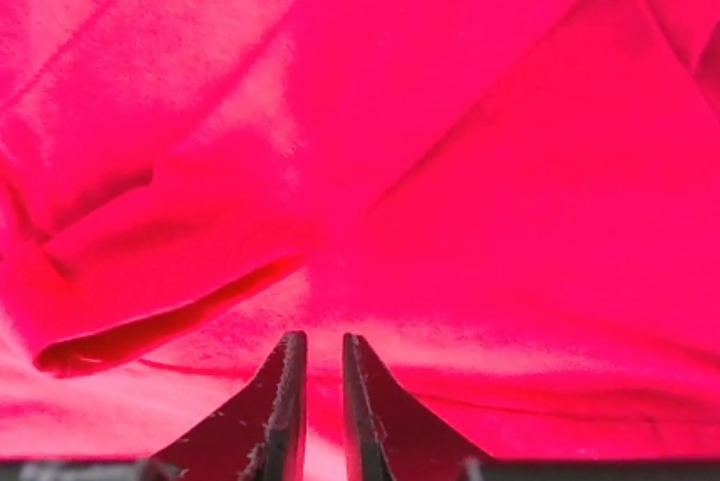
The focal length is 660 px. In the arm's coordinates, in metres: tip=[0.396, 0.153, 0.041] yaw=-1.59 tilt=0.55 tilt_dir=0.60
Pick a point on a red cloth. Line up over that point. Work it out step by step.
Red cloth: at (457, 104)
Where the gripper would land: (350, 306)
Gap right in the image ~ 0.024 m
Gap up in the image ~ 0.052 m
Image right, in the arm's axes = (cos(yaw), sin(yaw)) = (cos(-1.59), sin(-1.59)) = (-0.019, -1.000)
Image up, in the arm's axes = (-sin(yaw), cos(yaw)) = (1.000, -0.019)
Move = gap right * image right + gap up * image up = 0.024 * (-0.019, -1.000) + 0.052 * (1.000, -0.019) = (0.052, -0.025) m
Target = tip + move = (0.396, 0.153) + (0.052, -0.025) = (0.448, 0.128) m
Length of the move = sqrt(0.052**2 + (-0.025)**2) = 0.058 m
Lined up before the move (within 0.02 m)? 0.058 >= 0.02, so no
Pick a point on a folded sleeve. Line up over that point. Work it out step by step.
Folded sleeve: at (141, 289)
Where the gripper would land: (350, 306)
Gap right in the image ~ -0.051 m
Gap up in the image ~ 0.004 m
Image right, in the arm's axes = (cos(yaw), sin(yaw)) = (cos(-1.59), sin(-1.59)) = (-0.019, -1.000)
Image up, in the arm's axes = (-sin(yaw), cos(yaw)) = (1.000, -0.019)
Move = gap right * image right + gap up * image up = -0.051 * (-0.019, -1.000) + 0.004 * (1.000, -0.019) = (0.005, 0.051) m
Target = tip + move = (0.396, 0.153) + (0.005, 0.051) = (0.401, 0.204) m
Length of the move = sqrt(0.005**2 + 0.051**2) = 0.051 m
Lined up before the move (within 0.02 m)? 0.051 >= 0.02, so no
